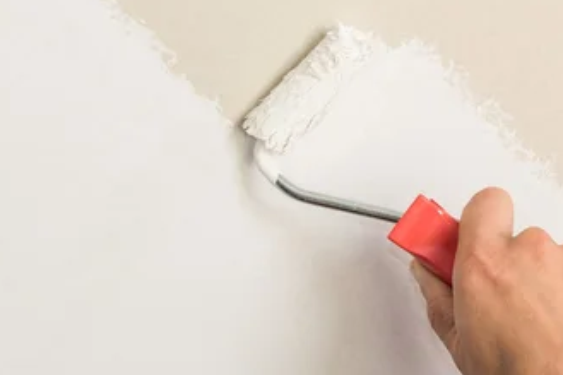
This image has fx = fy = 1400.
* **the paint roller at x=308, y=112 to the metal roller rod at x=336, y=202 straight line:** 5.1 centimetres.
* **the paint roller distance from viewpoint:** 75.4 centimetres.
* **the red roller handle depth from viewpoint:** 75.2 centimetres.
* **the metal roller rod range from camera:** 75.8 centimetres.
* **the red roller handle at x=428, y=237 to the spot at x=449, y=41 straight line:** 11.7 centimetres.
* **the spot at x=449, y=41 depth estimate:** 79.6 centimetres.
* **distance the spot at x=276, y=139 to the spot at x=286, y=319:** 10.4 centimetres.
